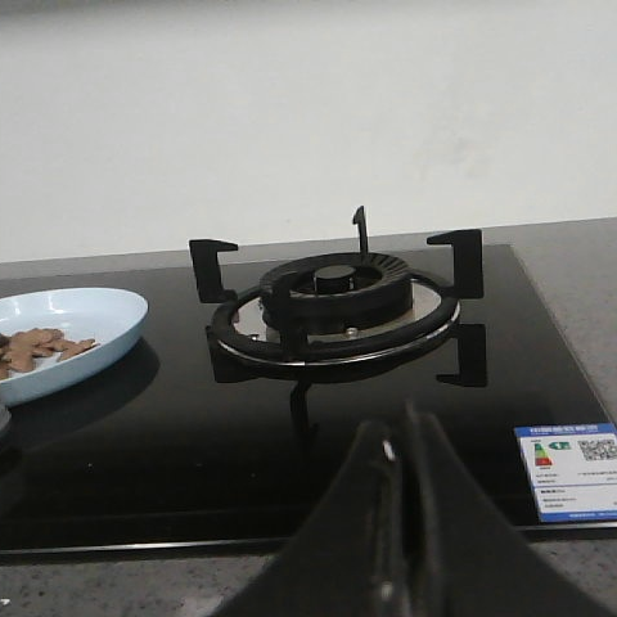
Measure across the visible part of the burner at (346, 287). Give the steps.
Actual span: about 19.7 cm
Edge pixels: (216, 310), (481, 264)
Span in the image = sqrt((481 - 216)^2 + (310 - 264)^2) = 269 px
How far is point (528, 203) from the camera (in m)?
0.723
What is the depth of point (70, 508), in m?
0.276
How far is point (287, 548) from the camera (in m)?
0.075
